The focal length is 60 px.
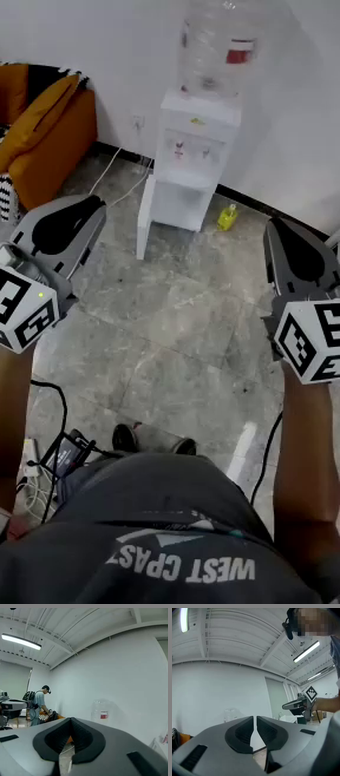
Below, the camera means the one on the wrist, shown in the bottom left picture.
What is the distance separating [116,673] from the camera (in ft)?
3.175

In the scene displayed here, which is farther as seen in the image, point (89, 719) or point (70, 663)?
point (70, 663)

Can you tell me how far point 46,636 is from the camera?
36.44 inches

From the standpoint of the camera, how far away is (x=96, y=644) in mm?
1260

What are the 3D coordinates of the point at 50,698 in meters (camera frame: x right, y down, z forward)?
(-1.470, 0.317, 2.341)

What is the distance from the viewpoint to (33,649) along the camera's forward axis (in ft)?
4.300

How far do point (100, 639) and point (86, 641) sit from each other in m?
0.347

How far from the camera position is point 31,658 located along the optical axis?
174.5cm

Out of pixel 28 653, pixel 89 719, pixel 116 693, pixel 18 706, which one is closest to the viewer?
pixel 18 706

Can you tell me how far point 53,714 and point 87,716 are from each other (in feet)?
3.136

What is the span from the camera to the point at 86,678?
1.342 m

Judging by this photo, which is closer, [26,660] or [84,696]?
[84,696]

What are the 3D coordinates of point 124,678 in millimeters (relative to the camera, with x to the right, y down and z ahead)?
(644, -200, 876)

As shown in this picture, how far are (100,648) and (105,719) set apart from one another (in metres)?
1.408

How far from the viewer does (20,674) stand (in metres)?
1.664

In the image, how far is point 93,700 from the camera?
1.170 metres

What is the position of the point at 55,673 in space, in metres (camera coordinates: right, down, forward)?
(-1.212, -0.811, 2.335)

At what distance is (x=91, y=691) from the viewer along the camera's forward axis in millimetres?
1221

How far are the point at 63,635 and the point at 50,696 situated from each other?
7.511 feet

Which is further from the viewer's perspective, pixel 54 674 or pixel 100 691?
pixel 54 674

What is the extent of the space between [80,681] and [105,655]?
2.621 ft

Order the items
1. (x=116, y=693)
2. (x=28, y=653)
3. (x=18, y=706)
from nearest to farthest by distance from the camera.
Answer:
(x=18, y=706)
(x=116, y=693)
(x=28, y=653)

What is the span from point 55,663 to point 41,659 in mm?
668
